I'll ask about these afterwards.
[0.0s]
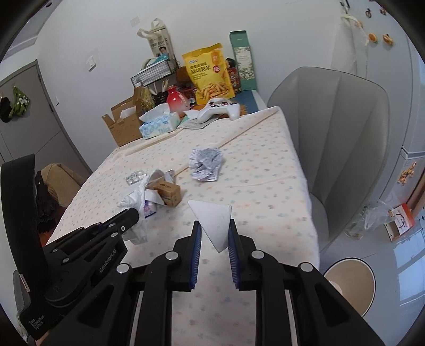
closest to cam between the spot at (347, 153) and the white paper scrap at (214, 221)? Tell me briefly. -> The white paper scrap at (214, 221) is closer to the camera.
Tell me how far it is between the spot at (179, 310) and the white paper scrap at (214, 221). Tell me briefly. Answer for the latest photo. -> 0.140 m
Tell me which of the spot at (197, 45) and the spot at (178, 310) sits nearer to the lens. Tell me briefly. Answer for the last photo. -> The spot at (178, 310).
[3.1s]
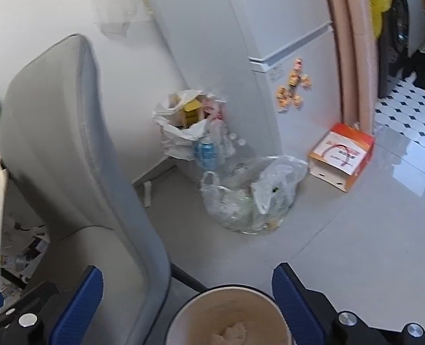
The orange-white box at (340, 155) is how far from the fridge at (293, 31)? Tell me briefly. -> I'd say 0.528 m.
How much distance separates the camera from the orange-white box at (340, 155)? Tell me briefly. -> Close to 0.995 m.
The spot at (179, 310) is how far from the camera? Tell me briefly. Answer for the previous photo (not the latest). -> Estimated at 0.157 m.
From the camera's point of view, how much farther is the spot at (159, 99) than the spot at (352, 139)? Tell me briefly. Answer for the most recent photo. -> Around 0.156 m, I think.
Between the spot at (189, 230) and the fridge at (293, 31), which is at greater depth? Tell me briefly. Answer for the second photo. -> It's the spot at (189, 230).
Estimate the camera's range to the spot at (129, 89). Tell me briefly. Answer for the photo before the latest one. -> Approximately 0.900 m.
